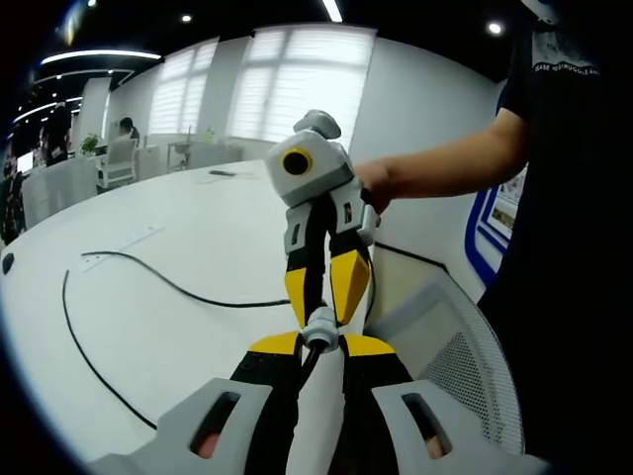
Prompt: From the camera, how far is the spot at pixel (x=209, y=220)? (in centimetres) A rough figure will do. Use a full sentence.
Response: Seen from the camera, the spot at pixel (x=209, y=220) lies at a depth of 60cm.

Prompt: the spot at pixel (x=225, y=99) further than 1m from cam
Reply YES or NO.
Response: YES

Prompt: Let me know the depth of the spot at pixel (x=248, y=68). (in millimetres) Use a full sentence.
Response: The camera sees the spot at pixel (x=248, y=68) at a depth of 2100mm.

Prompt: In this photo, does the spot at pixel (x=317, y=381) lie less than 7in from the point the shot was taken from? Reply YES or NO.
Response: NO

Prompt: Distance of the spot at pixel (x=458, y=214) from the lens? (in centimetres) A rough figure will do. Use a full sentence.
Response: The camera is separated from the spot at pixel (x=458, y=214) by 212cm.

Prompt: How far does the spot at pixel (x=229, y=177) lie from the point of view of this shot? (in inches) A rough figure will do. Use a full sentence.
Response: The spot at pixel (x=229, y=177) is at a depth of 44in.

